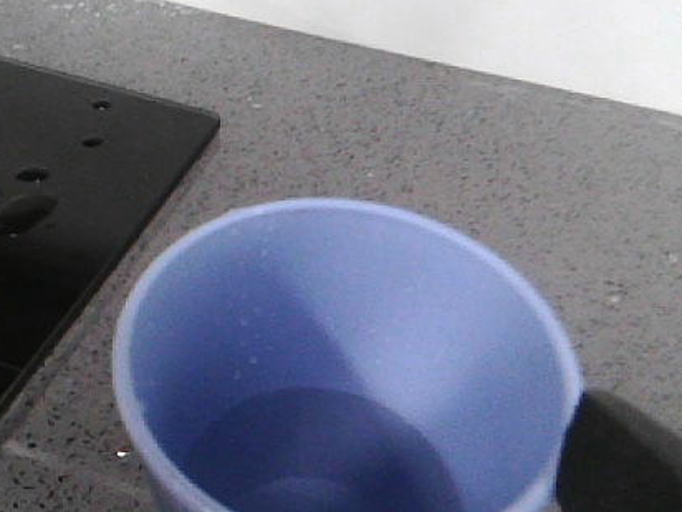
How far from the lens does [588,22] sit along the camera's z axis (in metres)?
0.406

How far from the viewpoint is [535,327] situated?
15.2cm

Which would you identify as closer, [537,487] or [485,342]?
[537,487]

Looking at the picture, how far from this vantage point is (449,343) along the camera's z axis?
170 millimetres

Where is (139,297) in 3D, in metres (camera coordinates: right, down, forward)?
(-0.036, 0.007, 0.142)

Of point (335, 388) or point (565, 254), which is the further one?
point (565, 254)

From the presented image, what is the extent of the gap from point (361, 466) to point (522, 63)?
302mm

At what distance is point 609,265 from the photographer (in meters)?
0.343

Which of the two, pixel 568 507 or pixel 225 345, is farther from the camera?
pixel 225 345

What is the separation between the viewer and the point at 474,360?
165 mm

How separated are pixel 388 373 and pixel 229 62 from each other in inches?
10.94

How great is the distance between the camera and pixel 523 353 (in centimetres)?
15.4

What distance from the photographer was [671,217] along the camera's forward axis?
37.0 centimetres

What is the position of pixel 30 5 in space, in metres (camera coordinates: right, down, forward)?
(-0.173, -0.139, 0.439)

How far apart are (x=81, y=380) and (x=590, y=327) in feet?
0.609

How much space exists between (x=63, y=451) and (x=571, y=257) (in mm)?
212

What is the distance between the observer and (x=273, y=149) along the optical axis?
1.212 ft

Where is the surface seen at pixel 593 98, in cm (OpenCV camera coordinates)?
(12.8, -8.0, 43.0)

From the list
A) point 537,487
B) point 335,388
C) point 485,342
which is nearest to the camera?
point 537,487

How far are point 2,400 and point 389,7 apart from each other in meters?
0.281

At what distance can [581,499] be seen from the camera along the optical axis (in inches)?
4.14

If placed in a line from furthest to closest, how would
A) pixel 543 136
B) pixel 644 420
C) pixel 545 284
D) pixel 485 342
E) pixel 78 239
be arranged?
pixel 543 136 → pixel 545 284 → pixel 78 239 → pixel 485 342 → pixel 644 420

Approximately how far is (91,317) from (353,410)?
0.136 metres
